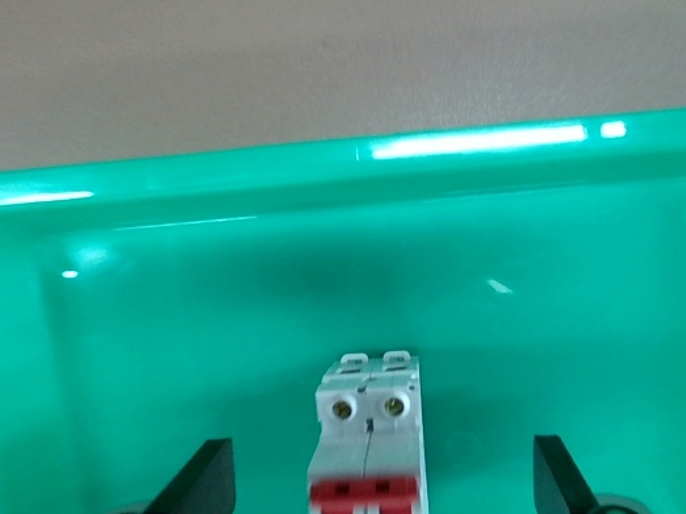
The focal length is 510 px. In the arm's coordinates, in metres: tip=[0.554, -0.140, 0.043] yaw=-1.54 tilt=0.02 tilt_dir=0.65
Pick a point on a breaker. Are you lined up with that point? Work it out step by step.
Breaker: pixel (368, 468)
Where the gripper would land: (383, 446)
Error right in the picture ≈ -0.004 m
Error up in the picture ≈ -0.002 m
Picture right, in the arm's axes = (cos(yaw), sin(yaw)) = (cos(-1.54), sin(-1.54)) = (0.031, -1.000)
Picture up, in the arm's axes = (-sin(yaw), cos(yaw)) = (1.000, 0.031)
Move = error right × picture right + error up × picture up = -0.004 × (0.031, -1.000) + (-0.002) × (1.000, 0.031) = (-0.002, 0.004) m
New position = tip + move = (0.554, -0.140) + (-0.002, 0.004) = (0.552, -0.136) m
Distance to move = √((-0.002)² + 0.004²) = 0.004 m
Lined up (within 0.02 m)? 0.004 < 0.02, so yes
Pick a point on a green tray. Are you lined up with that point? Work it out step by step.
Green tray: pixel (585, 271)
Where the gripper would land: (383, 446)
Error right in the picture ≈ 0.081 m
Error up in the picture ≈ 0.050 m
Picture right, in the arm's axes = (cos(yaw), sin(yaw)) = (cos(-1.54), sin(-1.54)) = (0.031, -1.000)
Picture up, in the arm's axes = (-sin(yaw), cos(yaw)) = (1.000, 0.031)
Move = error right × picture right + error up × picture up = 0.081 × (0.031, -1.000) + 0.050 × (1.000, 0.031) = (0.053, -0.079) m
New position = tip + move = (0.554, -0.140) + (0.053, -0.079) = (0.607, -0.219) m
Distance to move = √(0.053² + (-0.079)²) = 0.095 m
Lined up (within 0.02 m)? 0.095 ≥ 0.02, so no
